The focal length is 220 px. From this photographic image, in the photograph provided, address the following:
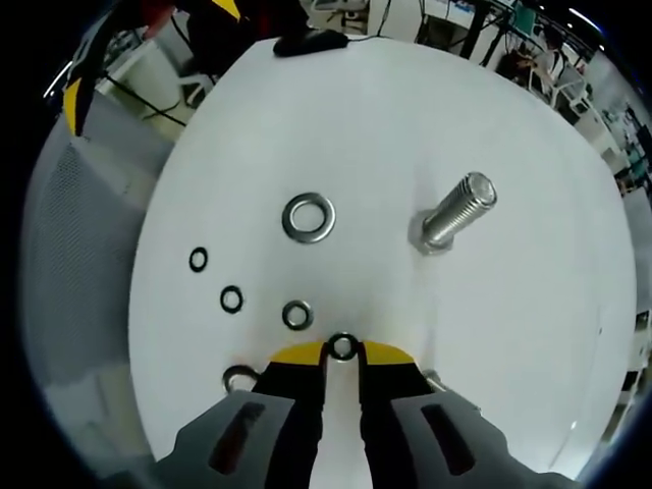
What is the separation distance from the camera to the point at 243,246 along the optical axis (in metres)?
0.137

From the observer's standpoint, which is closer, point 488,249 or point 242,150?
point 488,249

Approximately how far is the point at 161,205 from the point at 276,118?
0.133m

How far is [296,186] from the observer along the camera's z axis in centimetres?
14.7

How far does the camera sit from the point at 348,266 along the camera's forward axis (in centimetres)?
13.2

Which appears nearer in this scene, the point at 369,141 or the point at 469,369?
the point at 469,369

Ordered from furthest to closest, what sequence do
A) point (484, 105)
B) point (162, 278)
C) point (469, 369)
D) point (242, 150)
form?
point (484, 105) → point (242, 150) → point (162, 278) → point (469, 369)

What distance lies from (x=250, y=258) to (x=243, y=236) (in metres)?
0.016

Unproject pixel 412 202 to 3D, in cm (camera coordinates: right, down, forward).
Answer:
(5.5, -3.3, 14.2)

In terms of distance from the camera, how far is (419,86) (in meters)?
0.182

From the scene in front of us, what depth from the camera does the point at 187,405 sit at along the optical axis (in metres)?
0.105

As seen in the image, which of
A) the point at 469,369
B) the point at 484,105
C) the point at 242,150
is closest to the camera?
the point at 469,369

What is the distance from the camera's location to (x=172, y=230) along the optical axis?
5.59 inches

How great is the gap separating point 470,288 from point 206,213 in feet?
0.656

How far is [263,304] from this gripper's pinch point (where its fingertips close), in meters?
0.055

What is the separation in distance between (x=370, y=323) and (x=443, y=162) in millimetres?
138

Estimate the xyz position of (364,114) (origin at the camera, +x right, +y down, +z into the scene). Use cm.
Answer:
(2.8, -12.1, 16.6)

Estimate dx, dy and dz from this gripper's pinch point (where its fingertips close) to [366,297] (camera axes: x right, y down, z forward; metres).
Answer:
(0.016, -0.033, 0.001)

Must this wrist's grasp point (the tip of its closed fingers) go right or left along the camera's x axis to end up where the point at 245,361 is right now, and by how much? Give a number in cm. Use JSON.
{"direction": "left", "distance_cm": 6.1}

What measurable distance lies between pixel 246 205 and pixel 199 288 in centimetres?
6.9

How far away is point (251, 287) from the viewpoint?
130 mm

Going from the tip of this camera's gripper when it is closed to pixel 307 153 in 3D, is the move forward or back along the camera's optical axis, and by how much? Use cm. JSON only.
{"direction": "forward", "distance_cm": 2.9}

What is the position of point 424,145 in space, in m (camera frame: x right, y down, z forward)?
(0.077, -0.088, 0.156)

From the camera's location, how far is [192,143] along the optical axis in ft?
0.545

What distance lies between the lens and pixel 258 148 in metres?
0.158

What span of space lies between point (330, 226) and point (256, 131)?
115 mm

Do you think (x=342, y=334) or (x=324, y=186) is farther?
(x=324, y=186)
